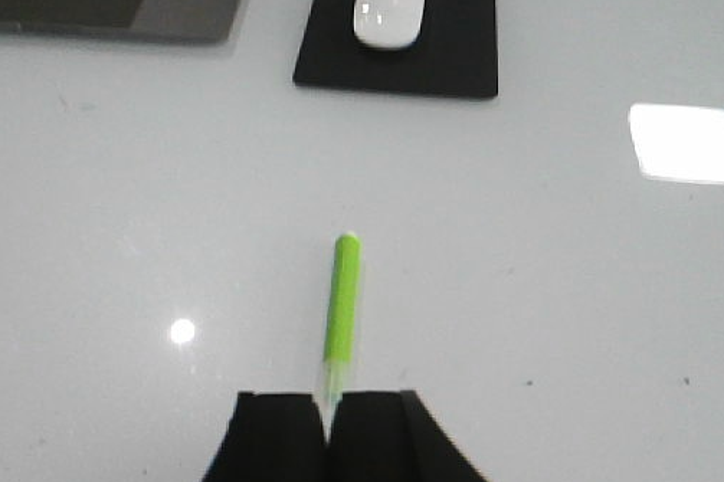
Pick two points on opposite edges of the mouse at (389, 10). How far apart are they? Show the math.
Real span ≈ 5.8 cm
Edge pixels: (354, 7), (422, 14)
Span in the image = √((422 − 354)² + (14 − 7)²) = 68 px
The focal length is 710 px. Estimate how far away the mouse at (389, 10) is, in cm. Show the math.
Depth = focal length × real span ÷ span in the image = 710 × 5.8 ÷ 68 = 60.6 cm
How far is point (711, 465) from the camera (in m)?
0.373
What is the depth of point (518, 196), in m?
0.493
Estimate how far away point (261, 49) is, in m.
0.599
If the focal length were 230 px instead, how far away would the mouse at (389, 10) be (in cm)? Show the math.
Depth = focal length × real span ÷ span in the image = 230 × 5.8 ÷ 68 = 19.6 cm
